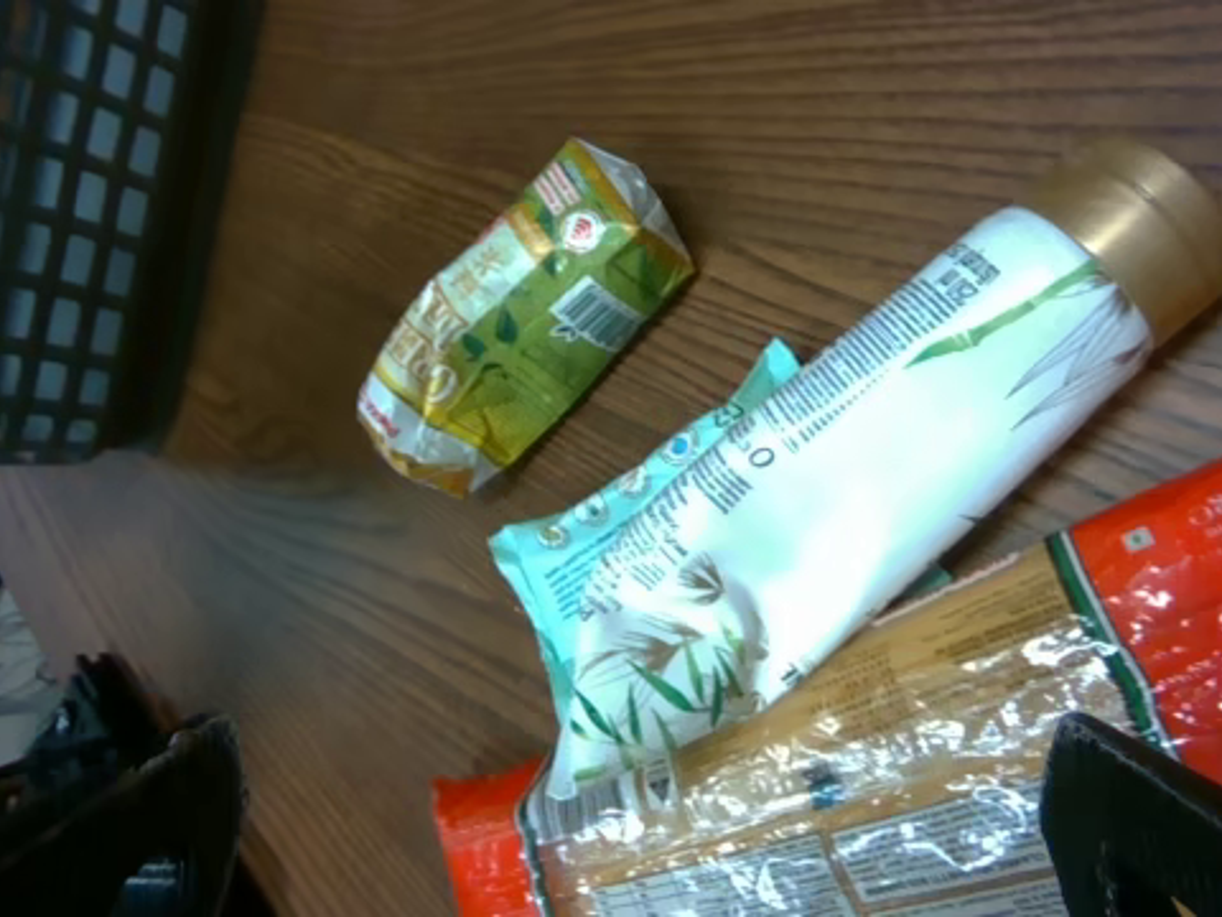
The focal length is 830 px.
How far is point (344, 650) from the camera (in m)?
0.394
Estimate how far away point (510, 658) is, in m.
0.329
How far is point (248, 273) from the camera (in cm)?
49.9
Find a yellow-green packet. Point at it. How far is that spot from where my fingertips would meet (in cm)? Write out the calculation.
Where the fingertips would meet: at (637, 758), depth ~ 9.5 cm
Yellow-green packet: at (512, 329), depth ~ 28.9 cm
Forward = object depth - fingertip depth = 28.9 - 9.5 = 19.4 cm
Right of the fingertips ~ -4.4 cm
Down from the fingertips ~ -7.9 cm
Total distance = sqrt(forward**2 + right**2 + down**2) = sqrt(19.4**2 + (-4.4)**2 + (-7.9)**2) = 21.4 cm
